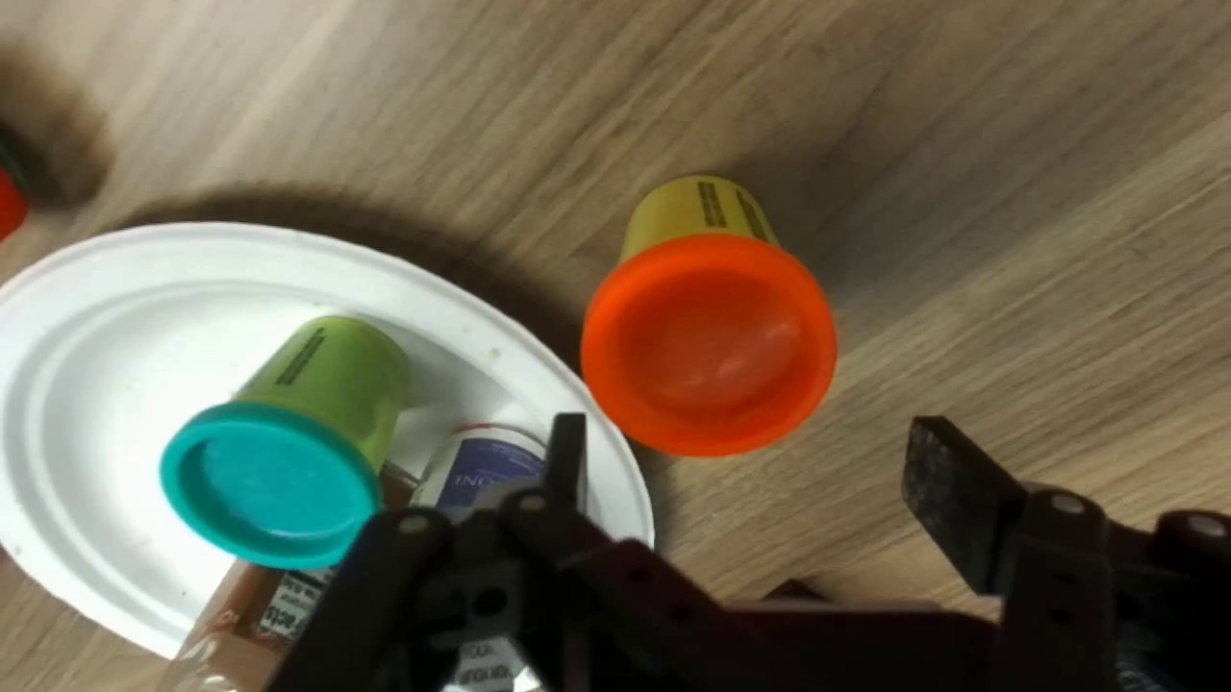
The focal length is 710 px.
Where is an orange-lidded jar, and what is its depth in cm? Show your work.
Location: (709, 335)
Edge pixels: (597, 403), (794, 257)
Size in pixels = sqrt((794 - 597)**2 + (403 - 257)**2) = 245 px
Physical size ~ 4.9 cm
Distance = focal length * physical size / size in pixels = 710 * 4.9 / 245 = 14.2 cm
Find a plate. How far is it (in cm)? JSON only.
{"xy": [87, 422], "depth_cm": 22.6}
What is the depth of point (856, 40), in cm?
15.6
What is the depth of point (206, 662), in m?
0.168
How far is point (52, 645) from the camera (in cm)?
31.4
